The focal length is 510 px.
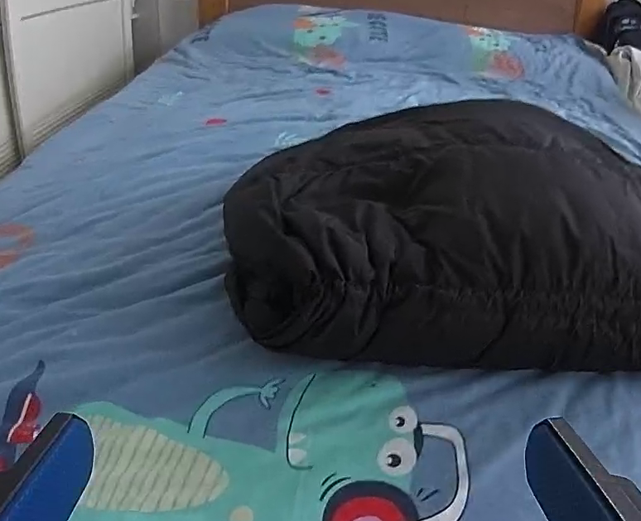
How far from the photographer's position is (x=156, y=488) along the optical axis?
308 millimetres

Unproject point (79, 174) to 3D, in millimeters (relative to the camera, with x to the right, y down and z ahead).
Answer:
(-375, -136, 722)

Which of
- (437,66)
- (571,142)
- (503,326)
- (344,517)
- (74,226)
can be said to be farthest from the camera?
(437,66)

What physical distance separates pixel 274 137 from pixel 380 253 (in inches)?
21.19

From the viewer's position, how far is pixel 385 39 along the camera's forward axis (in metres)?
1.48

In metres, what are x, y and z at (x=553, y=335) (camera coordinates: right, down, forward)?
(0.179, 0.057, 0.357)

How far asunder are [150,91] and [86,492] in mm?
1038

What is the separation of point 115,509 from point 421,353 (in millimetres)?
249

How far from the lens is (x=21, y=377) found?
38.1 centimetres

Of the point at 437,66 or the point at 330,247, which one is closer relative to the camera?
the point at 330,247

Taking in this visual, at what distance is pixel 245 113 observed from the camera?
0.98 m

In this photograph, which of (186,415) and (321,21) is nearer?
(186,415)

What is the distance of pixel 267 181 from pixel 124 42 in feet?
5.20

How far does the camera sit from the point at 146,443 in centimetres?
33.8

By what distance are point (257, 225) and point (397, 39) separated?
1.32 m

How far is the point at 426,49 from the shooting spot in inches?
57.37

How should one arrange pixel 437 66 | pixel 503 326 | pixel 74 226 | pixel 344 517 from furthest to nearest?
pixel 437 66
pixel 74 226
pixel 503 326
pixel 344 517

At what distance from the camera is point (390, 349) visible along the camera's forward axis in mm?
373

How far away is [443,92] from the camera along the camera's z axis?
1177 mm

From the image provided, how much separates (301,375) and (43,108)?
1.27 metres

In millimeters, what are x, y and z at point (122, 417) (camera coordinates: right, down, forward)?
(-152, 121, 356)

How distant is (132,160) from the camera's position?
2.512ft
